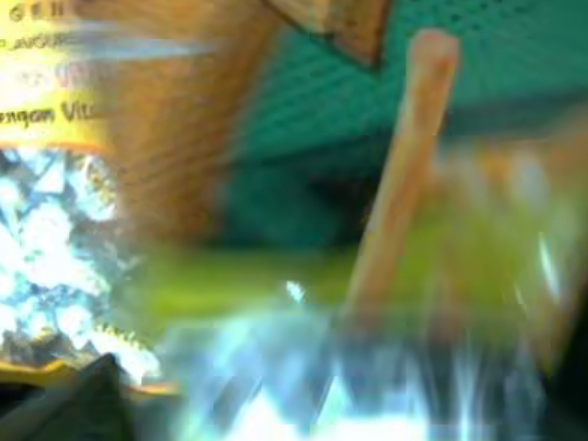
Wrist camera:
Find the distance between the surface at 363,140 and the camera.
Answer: 94mm
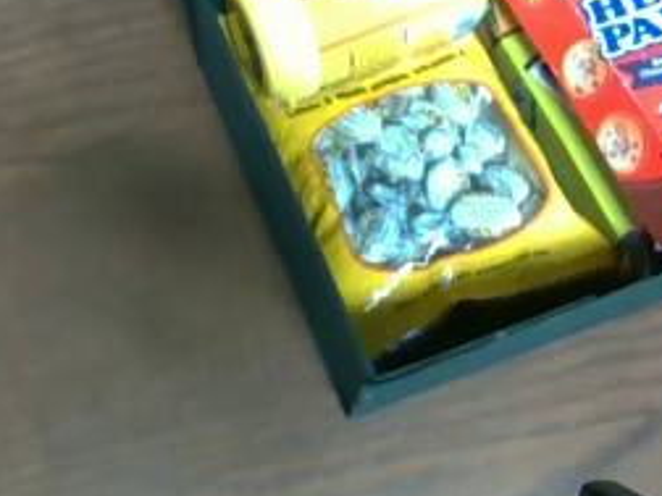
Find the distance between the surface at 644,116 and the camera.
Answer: 310mm
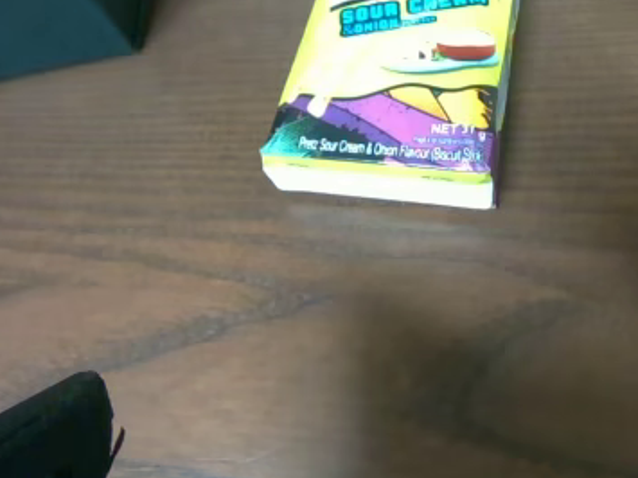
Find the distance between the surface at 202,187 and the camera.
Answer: 225mm
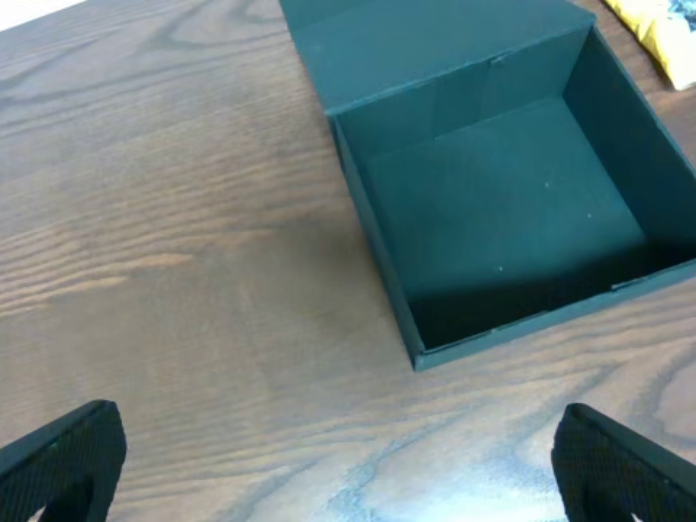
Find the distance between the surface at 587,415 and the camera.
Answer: 86mm
